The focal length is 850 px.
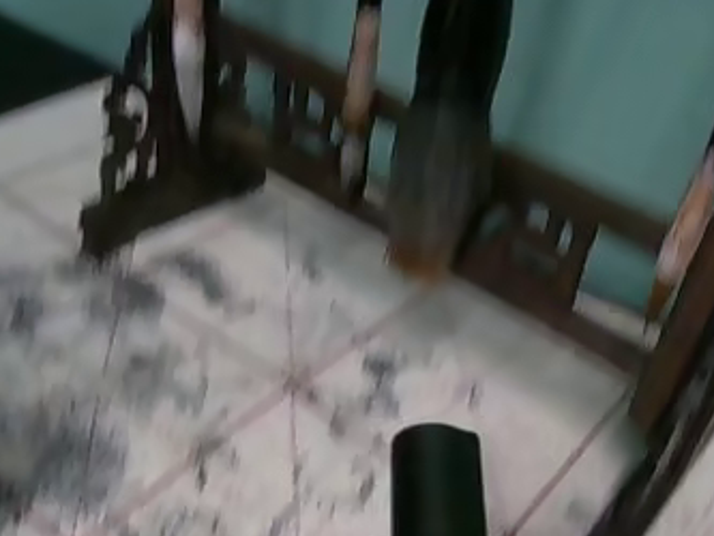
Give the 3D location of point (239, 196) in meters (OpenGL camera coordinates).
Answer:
(-0.052, 0.032, -0.383)

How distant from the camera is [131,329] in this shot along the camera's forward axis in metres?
0.31

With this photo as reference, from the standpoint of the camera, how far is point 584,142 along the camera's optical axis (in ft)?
1.30

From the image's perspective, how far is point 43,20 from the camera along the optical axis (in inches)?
24.03

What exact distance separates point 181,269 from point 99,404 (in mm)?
75

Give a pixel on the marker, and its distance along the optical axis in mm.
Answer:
(438, 526), 158 mm

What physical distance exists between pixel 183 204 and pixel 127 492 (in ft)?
0.48

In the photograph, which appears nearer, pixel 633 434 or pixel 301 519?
pixel 301 519

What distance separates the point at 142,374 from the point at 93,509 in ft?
0.18

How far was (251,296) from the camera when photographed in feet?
1.08

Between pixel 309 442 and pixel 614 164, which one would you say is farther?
pixel 614 164

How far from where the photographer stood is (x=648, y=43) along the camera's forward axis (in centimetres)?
35.7

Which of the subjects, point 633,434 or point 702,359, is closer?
point 702,359

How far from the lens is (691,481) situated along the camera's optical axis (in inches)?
10.88

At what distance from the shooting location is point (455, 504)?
16.1 centimetres

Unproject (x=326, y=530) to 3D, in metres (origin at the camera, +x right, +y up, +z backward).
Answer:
(-0.009, -0.080, -0.252)

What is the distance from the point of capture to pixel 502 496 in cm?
26.6

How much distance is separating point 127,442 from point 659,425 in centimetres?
16.7
